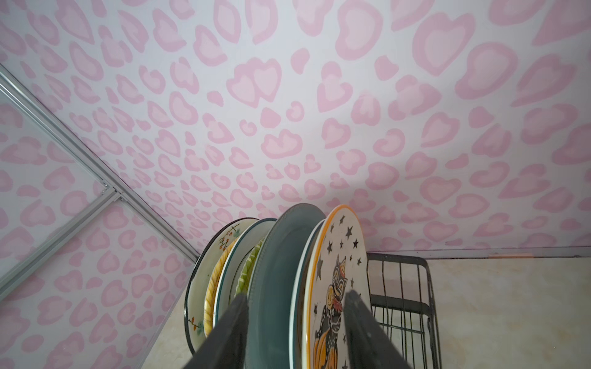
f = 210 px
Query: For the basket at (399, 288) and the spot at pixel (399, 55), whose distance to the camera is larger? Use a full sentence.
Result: Depth comparison of the basket at (399, 288) and the spot at pixel (399, 55): the farther is the basket at (399, 288).
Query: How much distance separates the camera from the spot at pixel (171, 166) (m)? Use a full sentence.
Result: The z-distance from the camera to the spot at pixel (171, 166) is 0.601 metres.
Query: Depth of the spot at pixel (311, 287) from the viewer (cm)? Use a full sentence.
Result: The distance from the camera to the spot at pixel (311, 287) is 18.0 centimetres.
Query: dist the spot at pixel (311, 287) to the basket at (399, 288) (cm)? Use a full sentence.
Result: Going straight from the spot at pixel (311, 287) to the basket at (399, 288) covers 43.4 centimetres.
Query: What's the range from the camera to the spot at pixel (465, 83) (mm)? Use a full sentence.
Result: The spot at pixel (465, 83) appears at a camera distance of 318 millimetres.
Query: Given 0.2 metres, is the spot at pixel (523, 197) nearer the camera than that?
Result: No
